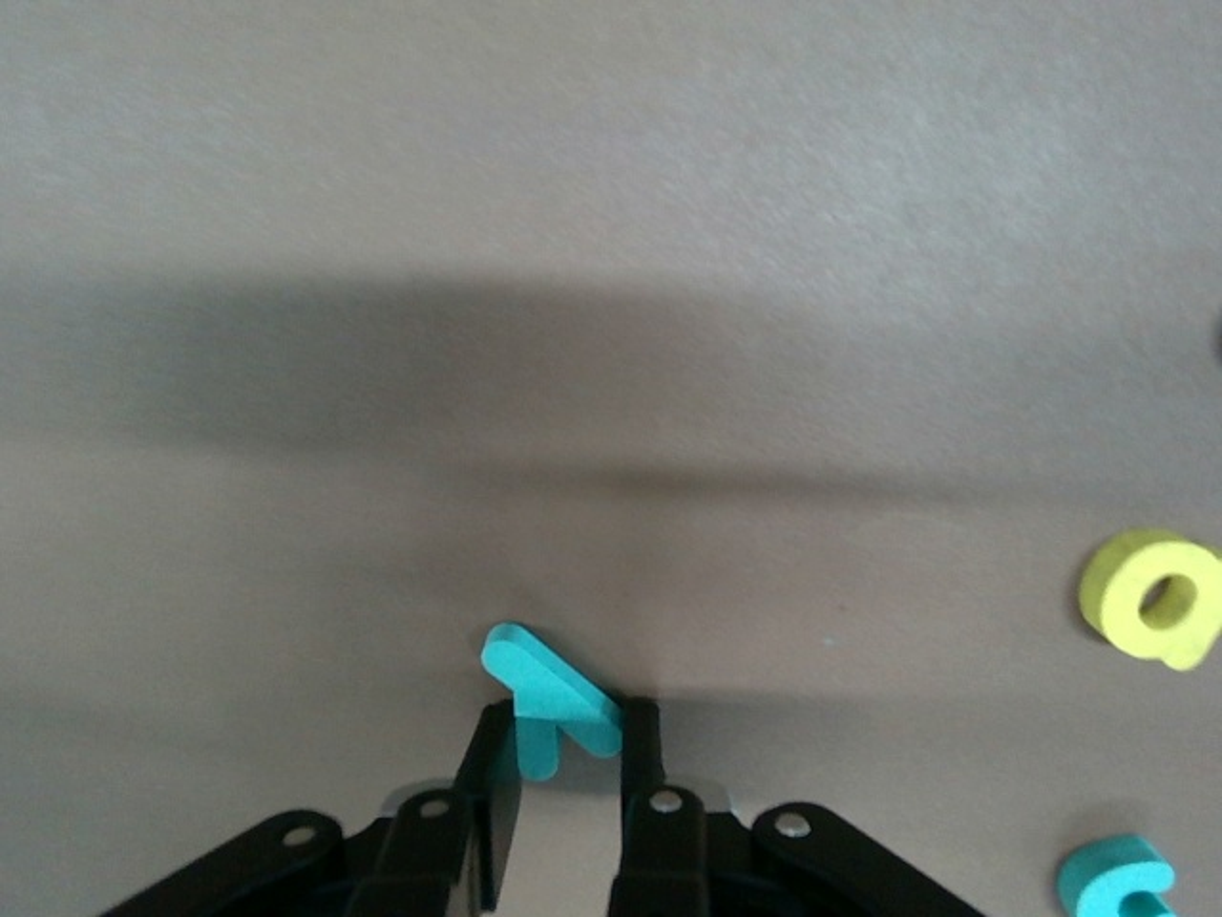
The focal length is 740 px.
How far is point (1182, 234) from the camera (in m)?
0.13
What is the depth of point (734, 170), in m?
0.13
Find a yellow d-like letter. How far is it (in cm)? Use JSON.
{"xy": [1173, 629], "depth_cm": 14.2}
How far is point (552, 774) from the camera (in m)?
0.15
